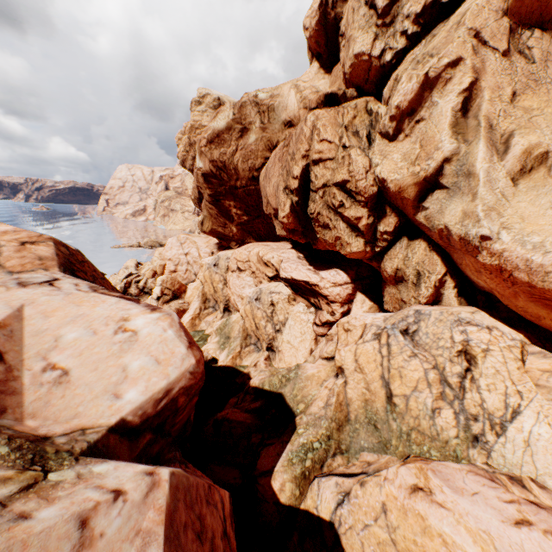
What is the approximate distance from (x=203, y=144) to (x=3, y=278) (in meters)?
21.3

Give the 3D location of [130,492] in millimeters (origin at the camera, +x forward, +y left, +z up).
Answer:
(4438, 2337, -3488)

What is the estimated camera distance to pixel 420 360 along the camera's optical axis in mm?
11453

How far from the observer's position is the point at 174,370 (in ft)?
28.5

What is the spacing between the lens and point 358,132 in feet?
49.4

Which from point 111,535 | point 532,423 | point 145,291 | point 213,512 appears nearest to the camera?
point 111,535

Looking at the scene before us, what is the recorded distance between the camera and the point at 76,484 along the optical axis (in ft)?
14.8

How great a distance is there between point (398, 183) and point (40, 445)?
14546 millimetres

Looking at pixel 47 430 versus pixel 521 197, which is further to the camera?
pixel 521 197

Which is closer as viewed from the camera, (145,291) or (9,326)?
(9,326)

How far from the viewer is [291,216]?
17.6 m

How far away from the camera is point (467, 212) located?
980 cm

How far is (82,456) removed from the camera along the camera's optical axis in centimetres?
541

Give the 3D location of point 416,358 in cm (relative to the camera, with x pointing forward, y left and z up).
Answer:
(1154, -586, -344)

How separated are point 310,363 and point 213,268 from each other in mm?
20739

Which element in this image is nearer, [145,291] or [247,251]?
[247,251]

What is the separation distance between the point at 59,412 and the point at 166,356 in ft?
9.46

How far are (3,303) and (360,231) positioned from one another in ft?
49.4

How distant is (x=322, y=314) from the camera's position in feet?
69.5

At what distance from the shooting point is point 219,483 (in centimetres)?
1224

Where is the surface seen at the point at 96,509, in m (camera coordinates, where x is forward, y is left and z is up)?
(4.04, 2.63, -3.41)

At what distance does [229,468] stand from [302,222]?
14510 mm

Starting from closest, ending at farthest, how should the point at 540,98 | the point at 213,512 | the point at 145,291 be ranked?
the point at 213,512, the point at 540,98, the point at 145,291
